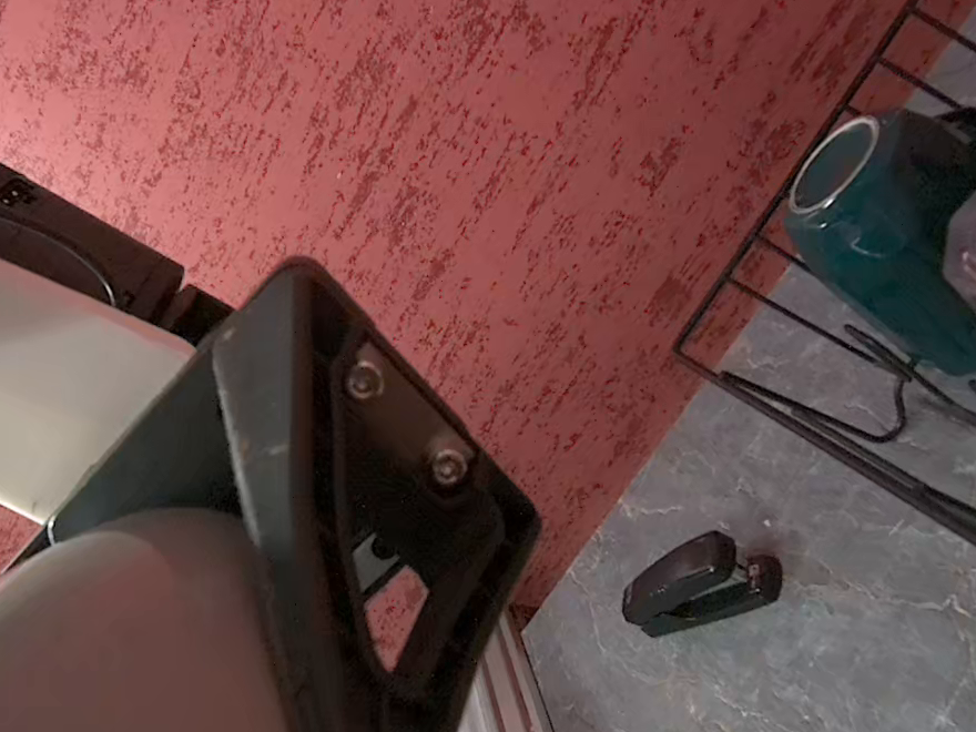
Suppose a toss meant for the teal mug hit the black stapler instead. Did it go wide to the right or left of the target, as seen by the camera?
Left

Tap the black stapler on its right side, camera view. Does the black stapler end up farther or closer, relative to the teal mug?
Farther

